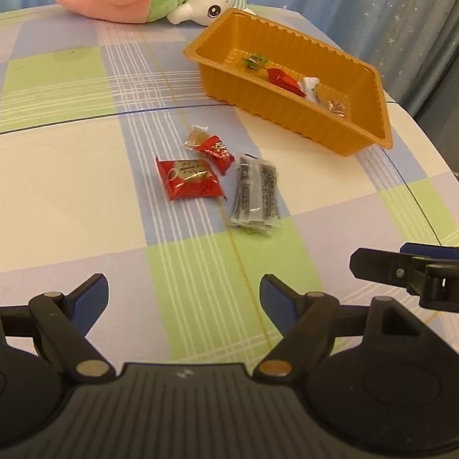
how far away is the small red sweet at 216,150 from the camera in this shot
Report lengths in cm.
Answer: 32.0 centimeters
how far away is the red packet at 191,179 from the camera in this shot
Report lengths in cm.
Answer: 28.0 centimeters
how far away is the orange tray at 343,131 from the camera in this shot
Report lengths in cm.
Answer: 33.6 centimeters
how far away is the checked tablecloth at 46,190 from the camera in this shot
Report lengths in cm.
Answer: 28.7 centimeters
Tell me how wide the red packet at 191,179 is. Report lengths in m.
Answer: 0.036 meters
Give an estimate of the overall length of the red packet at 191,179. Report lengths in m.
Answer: 0.051 meters
